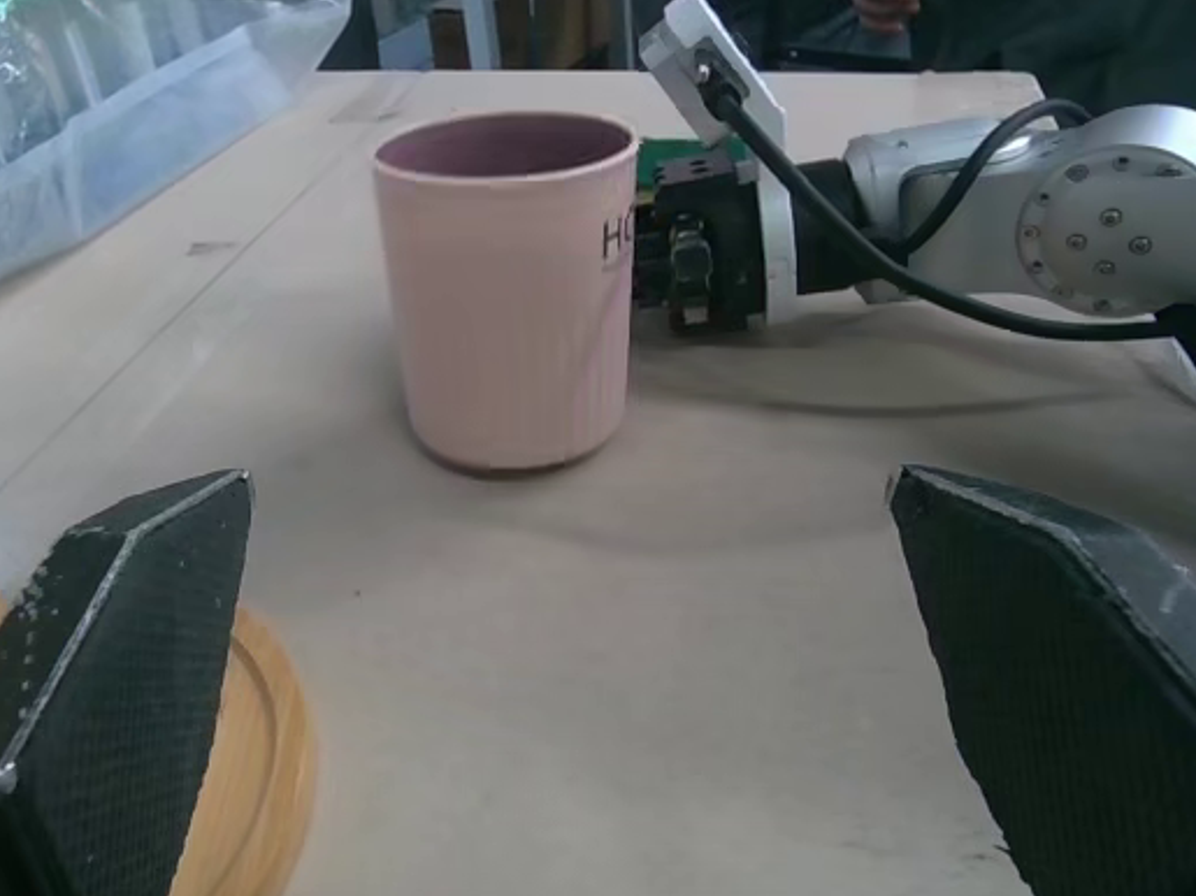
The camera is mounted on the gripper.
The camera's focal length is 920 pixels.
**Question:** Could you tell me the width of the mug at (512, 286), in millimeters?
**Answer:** roughly 72 millimeters

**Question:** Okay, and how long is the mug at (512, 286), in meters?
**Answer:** Roughly 0.116 meters at its longest.

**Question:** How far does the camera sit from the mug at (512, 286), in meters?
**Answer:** Its depth is about 0.263 meters.

